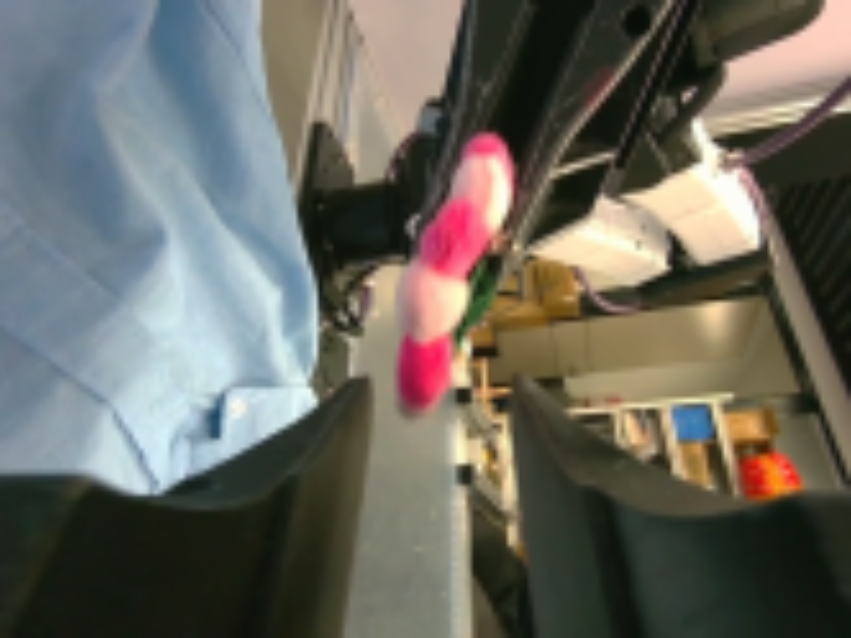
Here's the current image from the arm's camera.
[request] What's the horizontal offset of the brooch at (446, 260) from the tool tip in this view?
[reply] right 2mm
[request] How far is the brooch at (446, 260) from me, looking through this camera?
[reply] 100mm
